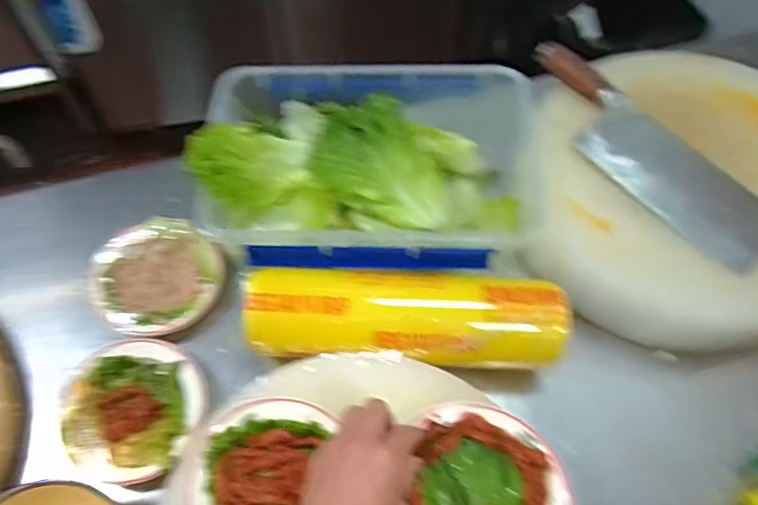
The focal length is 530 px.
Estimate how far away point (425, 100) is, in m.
0.566
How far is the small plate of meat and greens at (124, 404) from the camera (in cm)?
57.5
